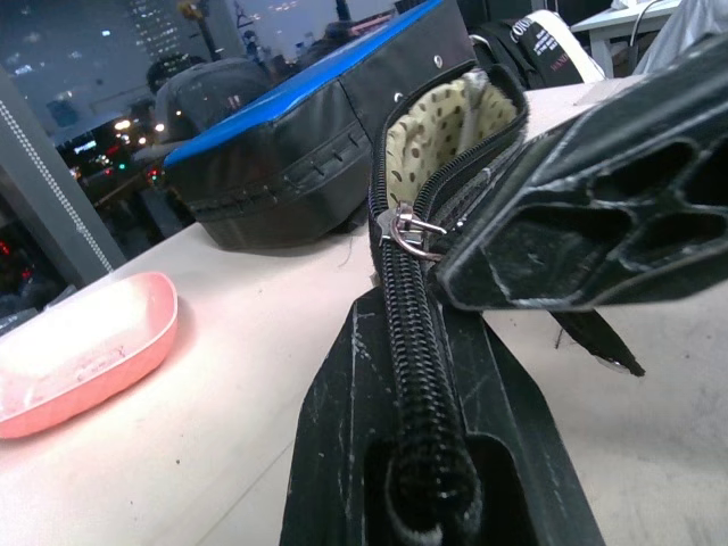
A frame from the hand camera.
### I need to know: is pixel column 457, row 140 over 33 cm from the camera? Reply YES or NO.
NO

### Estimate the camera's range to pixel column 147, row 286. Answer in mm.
368

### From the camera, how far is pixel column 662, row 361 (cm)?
18.3

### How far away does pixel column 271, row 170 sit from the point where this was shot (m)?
0.339

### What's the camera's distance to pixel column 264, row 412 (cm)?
23.6

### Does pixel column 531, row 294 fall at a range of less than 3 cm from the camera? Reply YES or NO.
NO

